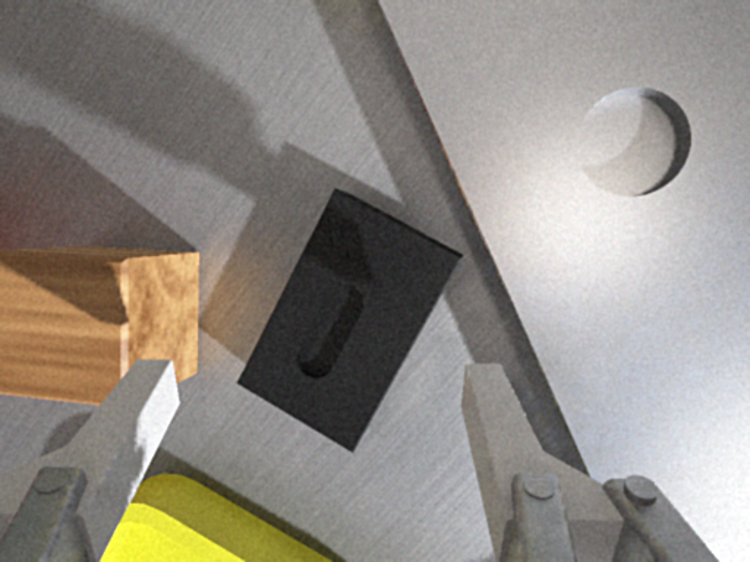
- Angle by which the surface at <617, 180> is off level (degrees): 0 degrees
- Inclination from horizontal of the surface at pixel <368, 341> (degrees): 0 degrees
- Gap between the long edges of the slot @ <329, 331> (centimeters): 1 centimeter
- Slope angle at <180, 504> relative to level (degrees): 90 degrees
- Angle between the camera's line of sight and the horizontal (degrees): 79 degrees
